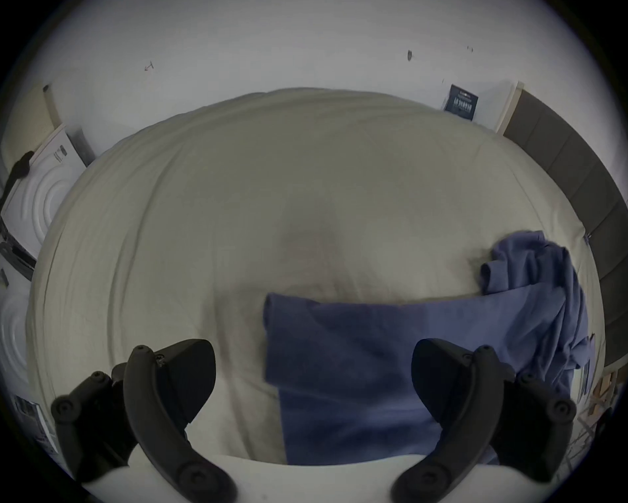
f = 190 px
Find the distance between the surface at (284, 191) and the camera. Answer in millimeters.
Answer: roughly 186 mm
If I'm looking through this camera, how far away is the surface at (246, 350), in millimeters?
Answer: roughly 111 mm
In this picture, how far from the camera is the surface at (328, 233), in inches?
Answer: roughly 6.3 in
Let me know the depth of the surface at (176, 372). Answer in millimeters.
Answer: roughly 48 mm
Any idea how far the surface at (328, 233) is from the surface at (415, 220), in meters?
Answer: roughly 0.090 m
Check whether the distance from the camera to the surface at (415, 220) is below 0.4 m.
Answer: yes
